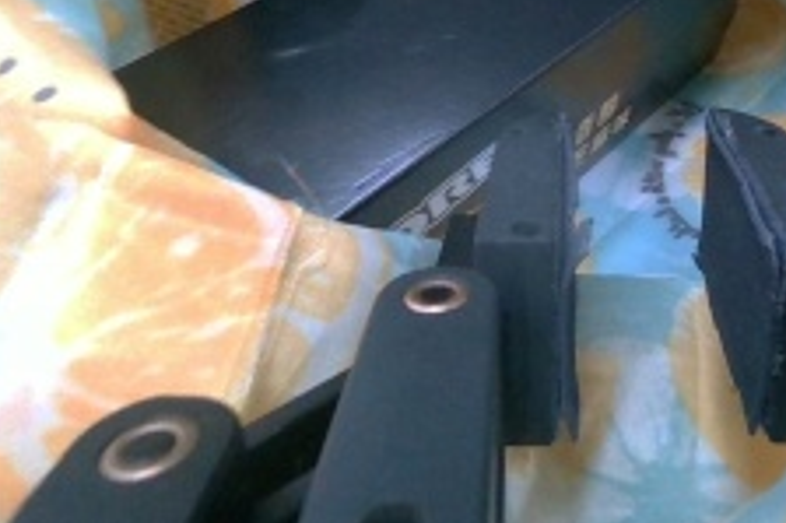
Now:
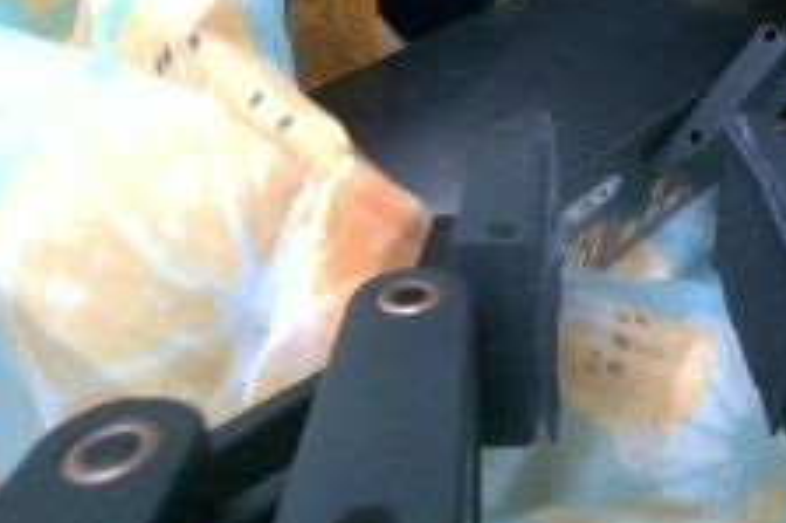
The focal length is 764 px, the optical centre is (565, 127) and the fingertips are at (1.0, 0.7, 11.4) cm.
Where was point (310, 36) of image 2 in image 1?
out of view
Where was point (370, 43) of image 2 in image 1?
[223, 0]
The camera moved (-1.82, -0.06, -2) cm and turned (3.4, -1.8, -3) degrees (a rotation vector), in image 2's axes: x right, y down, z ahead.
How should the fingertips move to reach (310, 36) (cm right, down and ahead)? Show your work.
Match in image 1: out of view, so can't triangulate
Depth by eye ≈ 18.5 cm
Right of the camera = (x - centre x) × depth / focal length = (310 - 565) × 18.5 / 764 = -6.2 cm
Down from the camera = (y - centre y) × depth / focal length = (36 - 127) × 18.5 / 764 = -2.2 cm
Offset = (right, down, depth) - fingertips = (-6.2, -2.2, 18.5) - (1.0, 0.7, 11.4) = (-7.2, -2.9, 7.1) cm
Is that point where the fingertips would close? no
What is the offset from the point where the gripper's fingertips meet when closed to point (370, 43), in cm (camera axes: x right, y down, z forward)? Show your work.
Match in image 1: (223, 0)
Lens distortion: small
Without the rotation = (223, 0) rotated by (-3.4, 1.8, 3) degrees = (260, 31)
Shift in x = 260 - 370 = -110 px
Pixels from centre = 260 - 565 = -305 px
Depth = (focal length × move right - pixels from centre × move ahead) / shift = (764 × (-1.82) - (-305) × (-2)) / (-110) = (-1390.48 - 610) / (-110) = -2000.48 / (-110) = 18.2 cm
Right of the camera = (x - centre x) × depth / focal length = (370 - 565) × 18.2 / 764 = -4.6 cm
Down from the camera = (y - centre y) × depth / focal length = (43 - 127) × 18.2 / 764 = -2.0 cm
Offset = (right, down, depth) - fingertips = (-4.6, -2.0, 18.2) - (1.0, 0.7, 11.4) = (-5.6, -2.7, 6.8) cm
Is that point where the fingertips would close? no
